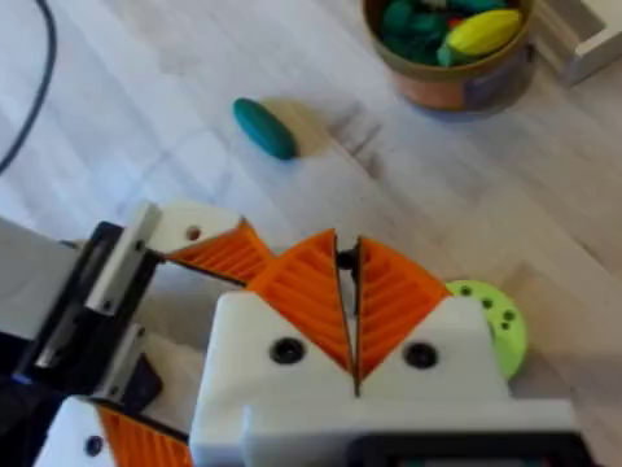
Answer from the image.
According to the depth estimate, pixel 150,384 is 47 centimeters from the camera.
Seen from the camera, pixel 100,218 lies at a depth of 53 centimeters.
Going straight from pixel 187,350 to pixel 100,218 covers 18 centimeters.
